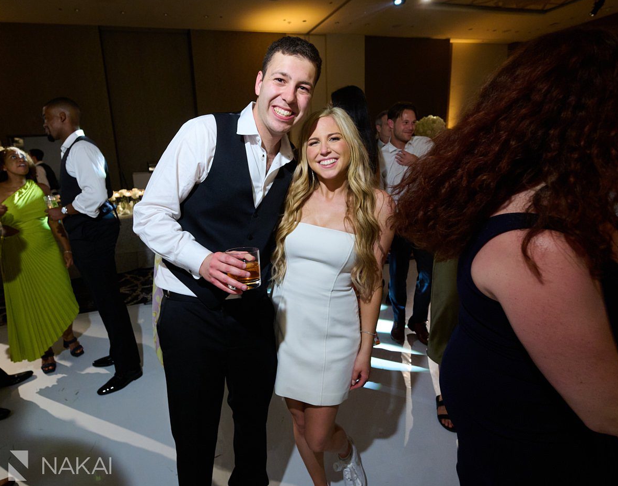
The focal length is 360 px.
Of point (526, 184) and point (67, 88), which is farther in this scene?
point (67, 88)

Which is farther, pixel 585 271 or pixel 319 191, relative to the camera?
pixel 319 191

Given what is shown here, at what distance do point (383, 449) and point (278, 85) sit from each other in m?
1.83

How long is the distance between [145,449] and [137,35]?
324 inches

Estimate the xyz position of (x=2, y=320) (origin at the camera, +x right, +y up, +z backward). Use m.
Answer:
(-3.00, -0.76, -3.54)

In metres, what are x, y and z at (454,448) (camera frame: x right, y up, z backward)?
(0.76, -1.08, -1.88)

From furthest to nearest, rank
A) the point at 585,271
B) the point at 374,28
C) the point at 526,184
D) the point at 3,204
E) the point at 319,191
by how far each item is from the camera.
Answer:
the point at 374,28
the point at 3,204
the point at 319,191
the point at 526,184
the point at 585,271

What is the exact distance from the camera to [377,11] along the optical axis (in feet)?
24.0

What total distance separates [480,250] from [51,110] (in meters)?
2.76

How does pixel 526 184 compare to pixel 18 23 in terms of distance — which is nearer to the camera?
pixel 526 184

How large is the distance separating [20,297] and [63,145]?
1.10 meters

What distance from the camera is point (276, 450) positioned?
1.91 meters

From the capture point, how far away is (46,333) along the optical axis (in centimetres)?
259

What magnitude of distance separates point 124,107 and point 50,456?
7.51m

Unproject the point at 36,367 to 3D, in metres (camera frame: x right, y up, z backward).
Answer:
(-2.04, -0.93, -2.71)

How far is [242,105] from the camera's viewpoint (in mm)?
8257

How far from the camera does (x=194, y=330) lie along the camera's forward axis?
1333mm

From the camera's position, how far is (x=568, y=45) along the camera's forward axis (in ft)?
2.25

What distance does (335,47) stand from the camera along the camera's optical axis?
8707mm

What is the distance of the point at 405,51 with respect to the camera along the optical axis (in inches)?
367

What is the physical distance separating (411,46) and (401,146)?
7.72m

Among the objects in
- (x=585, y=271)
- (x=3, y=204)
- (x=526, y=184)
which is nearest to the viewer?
(x=585, y=271)

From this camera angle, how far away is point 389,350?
2.83 m
